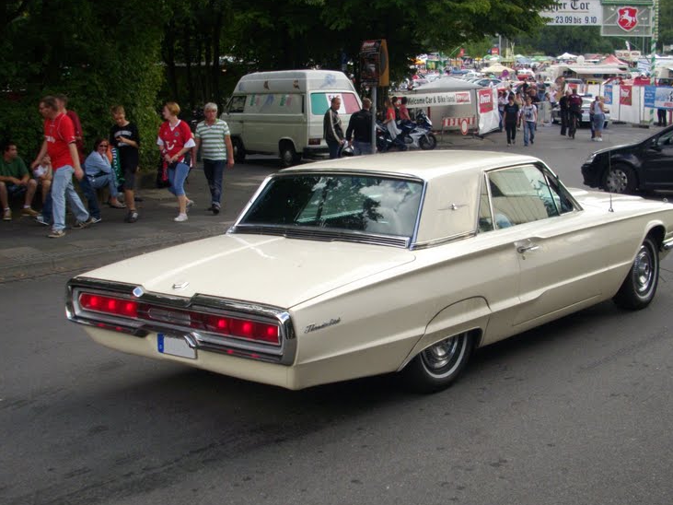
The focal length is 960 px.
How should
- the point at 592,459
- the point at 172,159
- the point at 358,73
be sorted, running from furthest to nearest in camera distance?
the point at 358,73 > the point at 172,159 > the point at 592,459

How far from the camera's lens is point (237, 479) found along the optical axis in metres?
4.67

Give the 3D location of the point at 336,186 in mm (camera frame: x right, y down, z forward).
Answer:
(0, -446, 6505)

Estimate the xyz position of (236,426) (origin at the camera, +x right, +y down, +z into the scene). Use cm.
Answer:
(-56, 98, 541)

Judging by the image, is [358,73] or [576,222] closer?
[576,222]

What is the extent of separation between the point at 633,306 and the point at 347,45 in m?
25.0

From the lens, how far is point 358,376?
5280 mm

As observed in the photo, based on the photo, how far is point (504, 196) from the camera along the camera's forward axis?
6677 millimetres

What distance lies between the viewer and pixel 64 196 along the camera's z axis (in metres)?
12.5

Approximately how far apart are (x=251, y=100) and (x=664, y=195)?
11.0 meters

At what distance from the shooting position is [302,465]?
190 inches

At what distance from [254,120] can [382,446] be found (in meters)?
19.5

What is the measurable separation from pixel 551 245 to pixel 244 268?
2.35 meters

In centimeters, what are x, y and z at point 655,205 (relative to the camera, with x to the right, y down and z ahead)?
(276, -40, 829)

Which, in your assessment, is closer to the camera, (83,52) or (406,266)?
(406,266)

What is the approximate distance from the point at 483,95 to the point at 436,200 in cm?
2783

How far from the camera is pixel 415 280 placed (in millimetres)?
5486

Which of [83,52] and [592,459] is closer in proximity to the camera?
[592,459]

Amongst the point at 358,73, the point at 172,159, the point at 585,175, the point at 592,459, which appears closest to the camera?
the point at 592,459

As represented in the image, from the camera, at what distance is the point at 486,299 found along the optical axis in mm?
6037

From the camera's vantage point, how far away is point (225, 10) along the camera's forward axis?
2929 cm

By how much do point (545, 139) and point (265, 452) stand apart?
99.7 feet

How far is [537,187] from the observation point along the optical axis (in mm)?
7133
